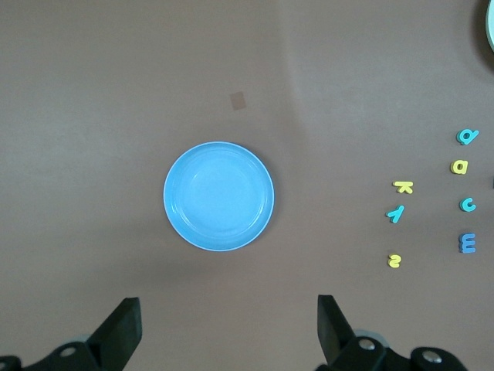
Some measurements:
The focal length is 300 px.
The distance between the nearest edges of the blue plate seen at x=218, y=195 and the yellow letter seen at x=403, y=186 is 22.0 cm.
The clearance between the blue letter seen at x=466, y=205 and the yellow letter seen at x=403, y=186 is 9.0 cm.
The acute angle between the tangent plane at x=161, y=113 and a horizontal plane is 0°.
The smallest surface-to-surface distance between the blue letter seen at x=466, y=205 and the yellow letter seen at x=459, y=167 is 4.5 cm.
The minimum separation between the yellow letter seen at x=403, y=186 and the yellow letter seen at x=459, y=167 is 7.1 cm.
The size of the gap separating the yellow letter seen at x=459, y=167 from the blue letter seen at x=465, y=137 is 2.8 cm.
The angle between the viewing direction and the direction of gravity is 6°.
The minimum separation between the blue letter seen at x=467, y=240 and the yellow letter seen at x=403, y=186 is 12.4 cm.
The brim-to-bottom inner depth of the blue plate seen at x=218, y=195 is 1.8 cm.
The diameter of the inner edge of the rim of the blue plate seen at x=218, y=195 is 18.6 cm.
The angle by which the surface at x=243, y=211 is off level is 3°.
